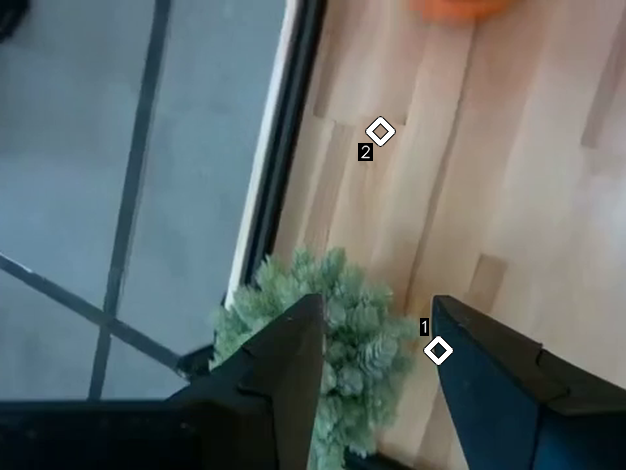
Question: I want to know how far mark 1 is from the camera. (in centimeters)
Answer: Relative to the camera, mark 1 sits at a depth of 10 cm.

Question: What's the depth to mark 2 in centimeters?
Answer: Mark 2 is at a depth of 36 cm.

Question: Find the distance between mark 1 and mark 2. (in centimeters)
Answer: Mark 1 and mark 2 sit about 29 cm from each other.

